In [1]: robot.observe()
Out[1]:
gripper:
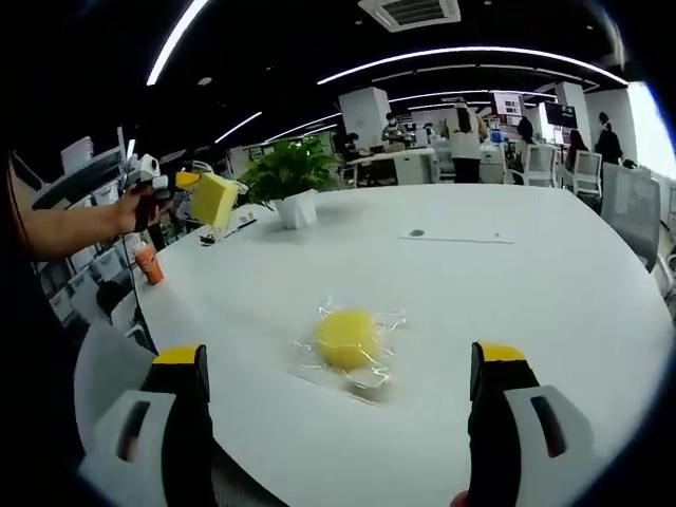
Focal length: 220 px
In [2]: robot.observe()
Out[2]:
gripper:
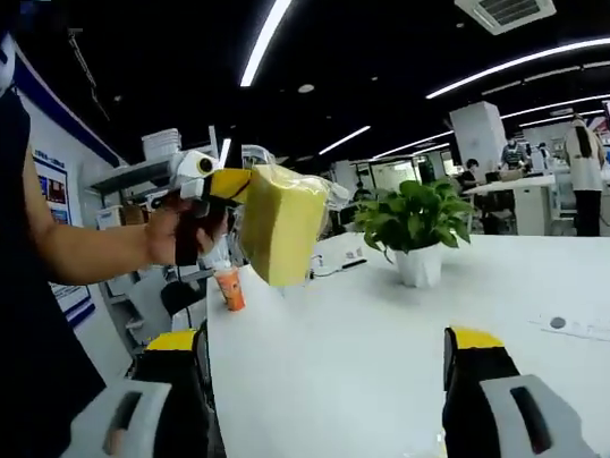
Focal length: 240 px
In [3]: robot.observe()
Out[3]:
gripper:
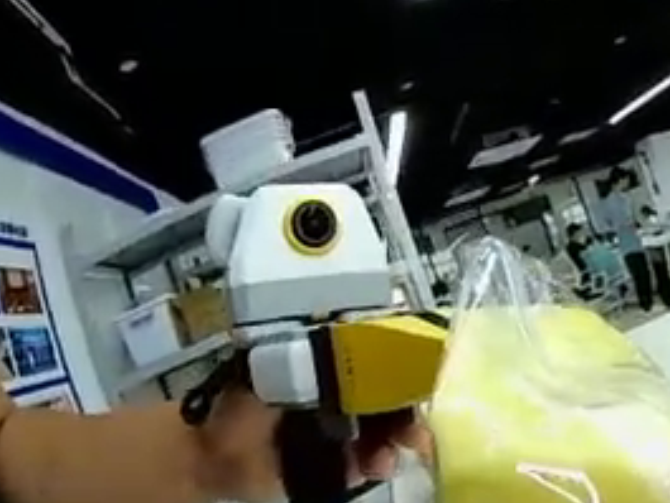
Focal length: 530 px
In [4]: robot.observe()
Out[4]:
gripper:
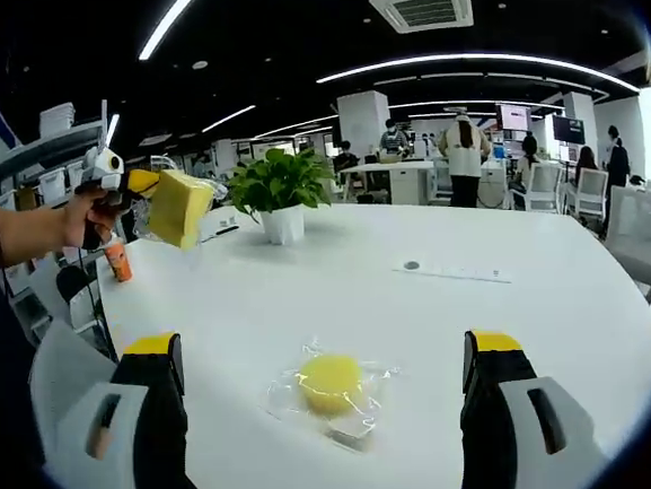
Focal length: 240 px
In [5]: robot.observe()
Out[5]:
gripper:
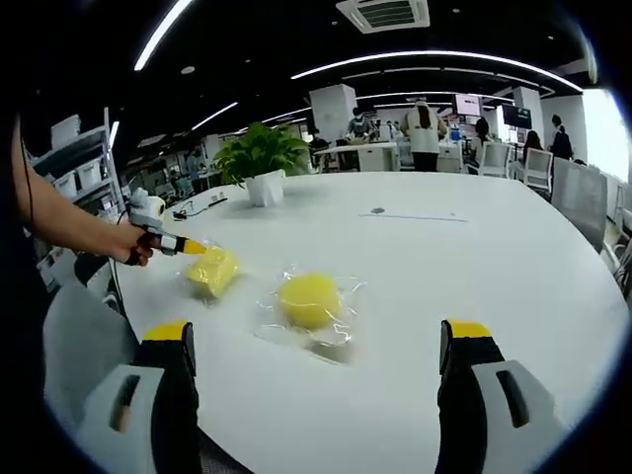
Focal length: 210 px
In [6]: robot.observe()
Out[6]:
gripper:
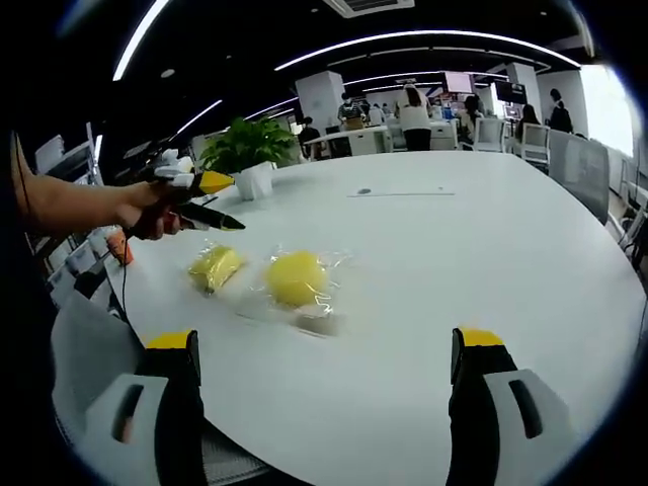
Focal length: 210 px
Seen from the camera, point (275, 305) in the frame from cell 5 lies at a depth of 0.30m.
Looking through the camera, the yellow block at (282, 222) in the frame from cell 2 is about 0.16m away.
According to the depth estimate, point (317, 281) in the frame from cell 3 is 0.24m from the camera.
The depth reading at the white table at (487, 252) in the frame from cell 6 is 0.26m.
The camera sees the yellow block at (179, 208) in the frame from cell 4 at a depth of 0.24m.
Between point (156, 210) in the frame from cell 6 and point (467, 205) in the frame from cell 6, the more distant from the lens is point (467, 205) in the frame from cell 6.
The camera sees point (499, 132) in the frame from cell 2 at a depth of 3.82m.
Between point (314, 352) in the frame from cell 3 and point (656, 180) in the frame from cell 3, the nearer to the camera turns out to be point (314, 352) in the frame from cell 3.
